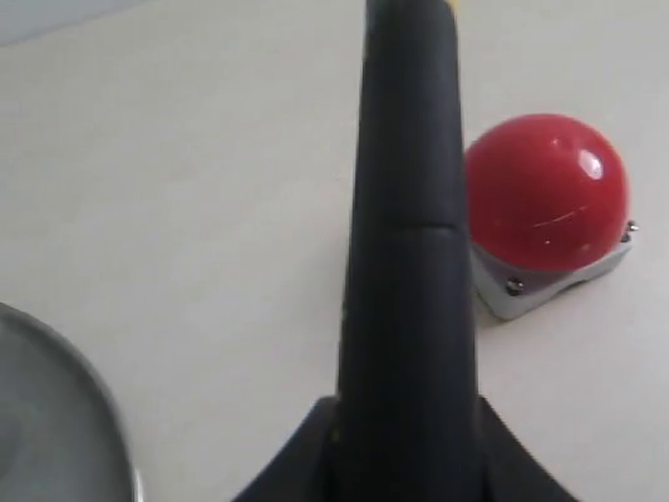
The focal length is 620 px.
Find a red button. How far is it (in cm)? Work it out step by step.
Position in the image: (545, 188)
Edges: (530, 115), (562, 290)
Size in pixels = sqrt((562 - 530)^2 + (290 - 115)^2) = 178 px
Actual size: about 9.2 cm
Distance from the camera = focal length * actual size / size in pixels = 620 * 9.2 / 178 = 32.0 cm
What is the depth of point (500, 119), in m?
0.406
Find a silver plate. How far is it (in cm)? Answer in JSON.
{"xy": [62, 477], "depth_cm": 26.9}
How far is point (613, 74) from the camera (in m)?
0.435
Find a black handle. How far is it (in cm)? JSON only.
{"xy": [407, 251], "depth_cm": 9.4}
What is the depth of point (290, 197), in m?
0.362
